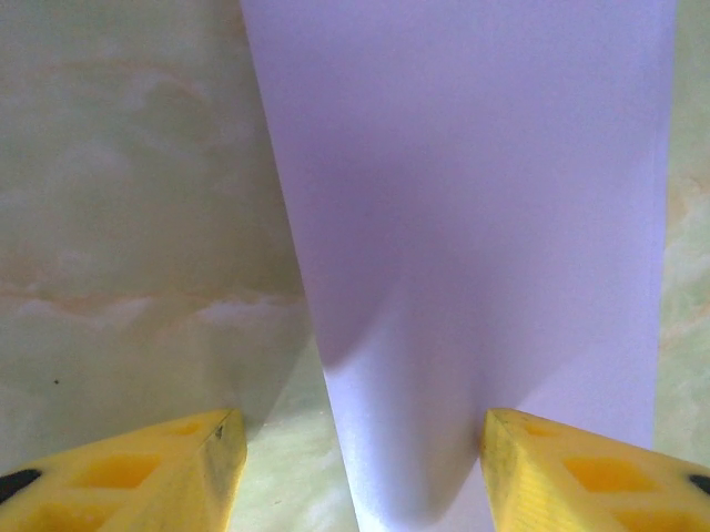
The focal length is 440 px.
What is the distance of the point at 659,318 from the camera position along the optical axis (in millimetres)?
117

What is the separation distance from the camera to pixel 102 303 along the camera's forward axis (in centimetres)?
8.0

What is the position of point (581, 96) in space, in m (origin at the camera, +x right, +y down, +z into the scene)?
(0.048, -0.035, 0.091)

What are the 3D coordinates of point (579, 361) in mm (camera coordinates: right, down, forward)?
(57, 24, 109)

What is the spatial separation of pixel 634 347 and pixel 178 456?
0.373 feet

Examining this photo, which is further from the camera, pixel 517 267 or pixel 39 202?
pixel 517 267

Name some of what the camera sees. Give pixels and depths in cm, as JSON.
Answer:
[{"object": "paper", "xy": [467, 201], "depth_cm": 8.9}]

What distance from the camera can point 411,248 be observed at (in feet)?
0.289

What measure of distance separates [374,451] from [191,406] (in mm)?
41

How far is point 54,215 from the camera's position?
2.91 inches

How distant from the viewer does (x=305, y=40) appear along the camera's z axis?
0.075 metres

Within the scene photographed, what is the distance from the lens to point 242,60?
0.075 meters

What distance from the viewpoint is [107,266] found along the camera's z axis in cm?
7.8

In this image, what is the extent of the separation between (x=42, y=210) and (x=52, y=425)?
42mm

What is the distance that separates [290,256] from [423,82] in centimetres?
4.2

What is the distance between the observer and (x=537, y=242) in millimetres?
96
